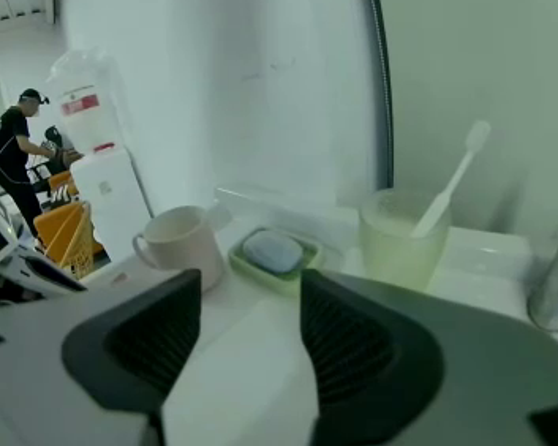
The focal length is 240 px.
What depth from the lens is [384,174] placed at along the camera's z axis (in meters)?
0.425

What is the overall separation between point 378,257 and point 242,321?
0.529ft

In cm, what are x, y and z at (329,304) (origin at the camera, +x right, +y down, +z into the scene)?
(2.0, 3.3, 9.9)

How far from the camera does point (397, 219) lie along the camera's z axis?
0.215 meters

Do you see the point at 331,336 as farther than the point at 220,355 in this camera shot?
No

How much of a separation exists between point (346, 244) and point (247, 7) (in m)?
0.351

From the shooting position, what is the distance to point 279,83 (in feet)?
0.913

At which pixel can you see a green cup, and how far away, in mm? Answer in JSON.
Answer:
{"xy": [407, 238], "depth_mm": 198}

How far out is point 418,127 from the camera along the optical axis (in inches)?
12.95

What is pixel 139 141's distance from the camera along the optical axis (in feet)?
2.648

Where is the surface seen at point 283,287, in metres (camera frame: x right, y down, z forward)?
(0.006, 0.075, 0.291)

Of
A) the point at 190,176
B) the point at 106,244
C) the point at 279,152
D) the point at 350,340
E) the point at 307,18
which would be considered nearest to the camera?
the point at 350,340

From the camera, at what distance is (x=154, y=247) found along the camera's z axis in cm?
25.7

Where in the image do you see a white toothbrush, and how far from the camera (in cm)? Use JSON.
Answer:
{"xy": [454, 177], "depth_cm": 17.7}

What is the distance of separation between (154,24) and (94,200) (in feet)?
2.901

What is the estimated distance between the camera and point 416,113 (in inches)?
12.54

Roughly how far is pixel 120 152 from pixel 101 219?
345 mm

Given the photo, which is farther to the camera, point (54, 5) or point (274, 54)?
point (54, 5)

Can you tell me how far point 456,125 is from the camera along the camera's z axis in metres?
0.292
